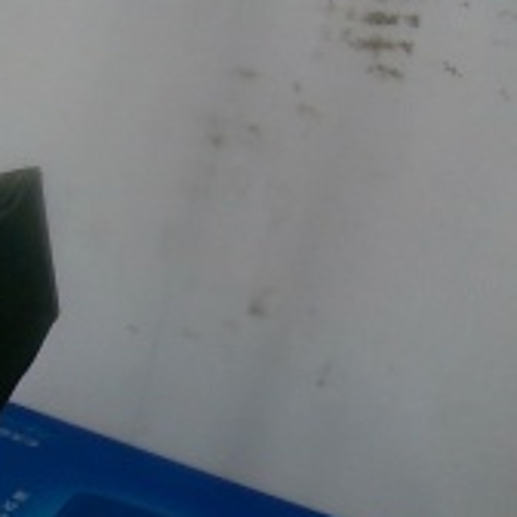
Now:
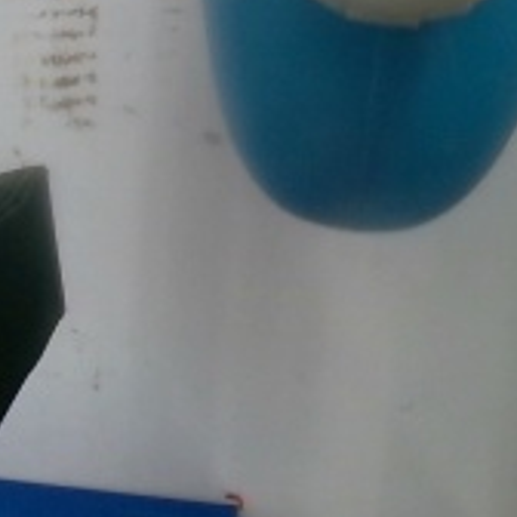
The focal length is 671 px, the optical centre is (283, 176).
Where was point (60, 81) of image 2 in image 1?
[373, 16]
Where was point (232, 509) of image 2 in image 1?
out of view
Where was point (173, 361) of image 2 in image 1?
[426, 375]
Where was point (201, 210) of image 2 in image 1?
[508, 206]
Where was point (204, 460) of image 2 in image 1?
[432, 497]
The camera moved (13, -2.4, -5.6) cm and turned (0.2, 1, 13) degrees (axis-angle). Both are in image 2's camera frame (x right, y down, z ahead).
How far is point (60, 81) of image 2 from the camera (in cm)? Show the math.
Same point in image 1: (373, 16)
Lens distortion: small
Corrected for the turn = (373, 16) rotated by (-0.2, -1, -13) degrees = (323, 4)
Disparity in x = 323 − 60 = 263 px
Pixels from centre = 323 − 283 = 40 px
Depth = (focal length × move right − pixels from centre × move ahead) / disparity = (671 × 13 − 40 × (-5.6)) / 263 = (8723 − (-224)) / 263 = 8947 / 263 = 34.0 cm
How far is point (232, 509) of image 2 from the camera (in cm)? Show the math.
Same point in image 1: out of view, so can't triangulate
Estimated depth ≈ 34.2 cm
